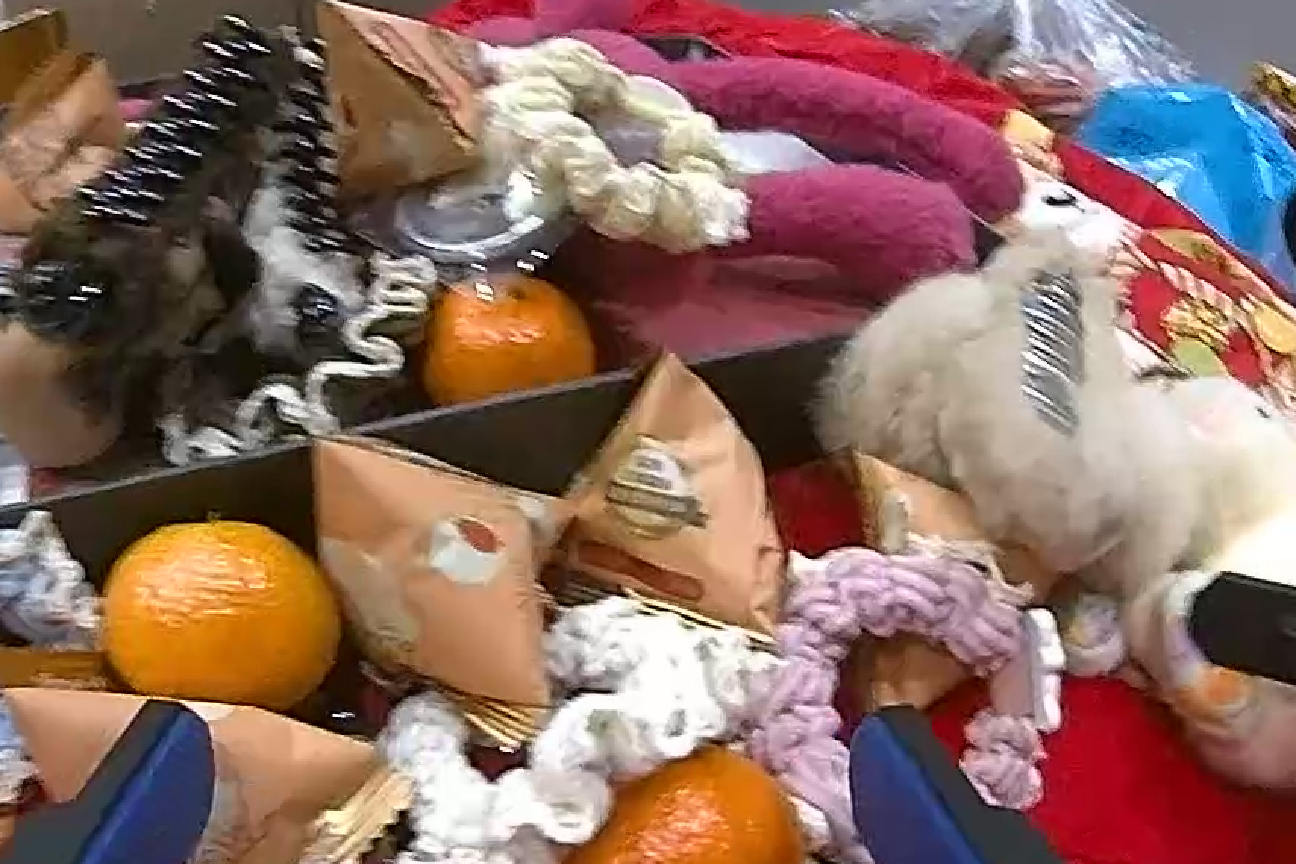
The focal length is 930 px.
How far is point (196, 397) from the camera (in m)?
0.197
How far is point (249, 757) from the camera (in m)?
0.122
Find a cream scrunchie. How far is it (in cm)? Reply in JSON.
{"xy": [685, 199], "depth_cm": 19.7}
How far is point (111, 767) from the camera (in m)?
0.092
